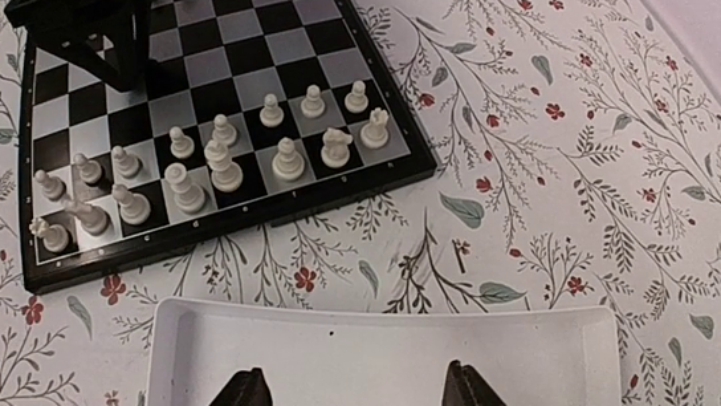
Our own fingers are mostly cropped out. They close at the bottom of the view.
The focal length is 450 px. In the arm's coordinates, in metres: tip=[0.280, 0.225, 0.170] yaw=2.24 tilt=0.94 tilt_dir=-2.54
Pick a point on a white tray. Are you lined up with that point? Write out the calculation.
White tray: at (353, 378)
Where the gripper would land if it went straight down: (327, 386)
Offset right in the image ≈ 0.015 m
Offset up in the image ≈ 0.005 m
Image right, in the arm's axes = (cos(yaw), sin(yaw)) = (cos(2.24), sin(2.24)) = (-0.620, 0.784)
Image up, in the arm's axes = (-sin(yaw), cos(yaw)) = (-0.784, -0.620)
Move = offset right × image right + offset up × image up = 0.015 × (-0.620, 0.784) + 0.005 × (-0.784, -0.620) = (-0.013, 0.009) m
New position = tip + move = (0.280, 0.225) + (-0.013, 0.009) = (0.267, 0.234) m
Length of the move = √((-0.013)² + 0.009²) = 0.016 m
Lined up (within 0.02 m)? 0.016 < 0.02, so yes
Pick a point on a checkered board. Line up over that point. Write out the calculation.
Checkered board: at (227, 48)
Where the gripper would land if it went straight down: (327, 386)
Offset right in the image ≈ -0.075 m
Offset up in the image ≈ 0.229 m
Image right, in the arm's axes = (cos(yaw), sin(yaw)) = (cos(2.24), sin(2.24)) = (-0.620, 0.784)
Image up, in the arm's axes = (-sin(yaw), cos(yaw)) = (-0.784, -0.620)
Move = offset right × image right + offset up × image up = -0.075 × (-0.620, 0.784) + 0.229 × (-0.784, -0.620) = (-0.133, -0.201) m
New position = tip + move = (0.280, 0.225) + (-0.133, -0.201) = (0.147, 0.024) m
Length of the move = √((-0.133)² + (-0.201)²) = 0.241 m
Lined up before the move (within 0.02 m)? 0.241 ≥ 0.02, so no
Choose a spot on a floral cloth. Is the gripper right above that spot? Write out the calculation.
Floral cloth: at (598, 181)
Where the gripper would land if it went straight down: (327, 386)
Offset right in the image ≈ 0.210 m
Offset up in the image ≈ 0.132 m
Image right, in the arm's axes = (cos(yaw), sin(yaw)) = (cos(2.24), sin(2.24)) = (-0.620, 0.784)
Image up, in the arm's axes = (-sin(yaw), cos(yaw)) = (-0.784, -0.620)
Move = offset right × image right + offset up × image up = 0.210 × (-0.620, 0.784) + 0.132 × (-0.784, -0.620) = (-0.234, 0.083) m
New position = tip + move = (0.280, 0.225) + (-0.234, 0.083) = (0.046, 0.308) m
Length of the move = √((-0.234)² + 0.083²) = 0.248 m
Lined up (within 0.02 m)? 0.248 ≥ 0.02, so no
